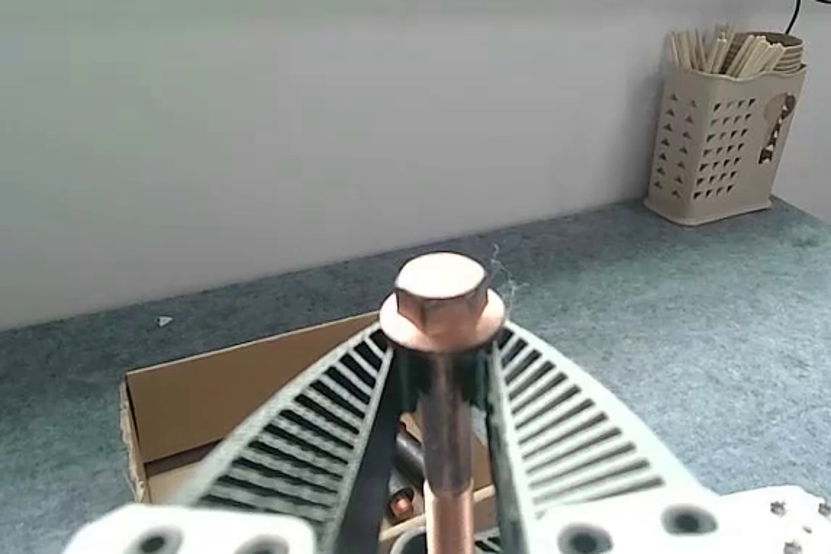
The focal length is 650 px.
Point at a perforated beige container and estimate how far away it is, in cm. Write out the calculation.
Position in the image: (722, 126)
Endpoints: (712, 220), (734, 81)
Size in pixels = sqrt((734 - 712)^2 + (220 - 81)^2) = 141 px
Physical size ≈ 14.8 cm
Distance from the camera = focal length * physical size / size in pixels = 650 * 14.8 / 141 = 68.2 cm
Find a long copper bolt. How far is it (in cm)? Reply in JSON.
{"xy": [443, 311], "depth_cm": 11.5}
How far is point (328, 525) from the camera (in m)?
0.08
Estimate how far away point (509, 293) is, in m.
0.54
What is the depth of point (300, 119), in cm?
50.3
